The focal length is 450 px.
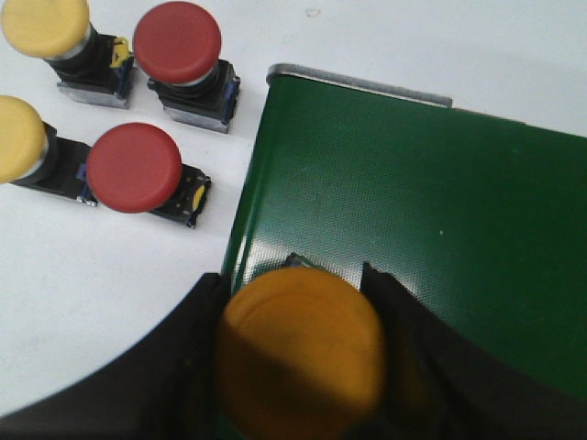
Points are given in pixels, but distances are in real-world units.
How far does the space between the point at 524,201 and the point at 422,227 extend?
4.4cm

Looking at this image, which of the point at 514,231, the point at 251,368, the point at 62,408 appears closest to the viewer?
the point at 62,408

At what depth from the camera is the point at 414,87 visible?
10.60 inches

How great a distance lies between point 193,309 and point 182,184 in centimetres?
12.7

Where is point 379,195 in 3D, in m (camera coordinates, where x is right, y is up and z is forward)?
(0.035, 0.002, 0.187)

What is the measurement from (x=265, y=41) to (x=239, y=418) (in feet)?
0.75

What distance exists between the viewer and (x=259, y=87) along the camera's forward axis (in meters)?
0.27

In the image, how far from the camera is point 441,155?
19.0cm

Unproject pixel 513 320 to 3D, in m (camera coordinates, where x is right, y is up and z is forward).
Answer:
(0.086, -0.047, 0.178)

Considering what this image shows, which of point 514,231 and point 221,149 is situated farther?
point 221,149

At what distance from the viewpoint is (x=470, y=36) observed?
0.905 ft

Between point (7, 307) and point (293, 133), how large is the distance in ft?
0.60

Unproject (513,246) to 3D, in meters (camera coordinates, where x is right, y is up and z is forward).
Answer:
(0.089, -0.019, 0.184)

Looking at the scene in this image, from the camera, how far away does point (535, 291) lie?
7.10 inches

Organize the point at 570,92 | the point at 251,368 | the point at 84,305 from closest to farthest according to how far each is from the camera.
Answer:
the point at 251,368, the point at 84,305, the point at 570,92

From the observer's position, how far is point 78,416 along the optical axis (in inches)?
2.34

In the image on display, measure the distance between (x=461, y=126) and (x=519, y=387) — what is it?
0.14 metres

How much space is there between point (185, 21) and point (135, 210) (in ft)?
0.27

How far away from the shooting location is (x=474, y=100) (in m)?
0.27

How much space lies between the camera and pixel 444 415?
0.240 feet

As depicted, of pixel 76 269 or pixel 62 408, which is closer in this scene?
pixel 62 408

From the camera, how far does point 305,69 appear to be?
0.20 meters
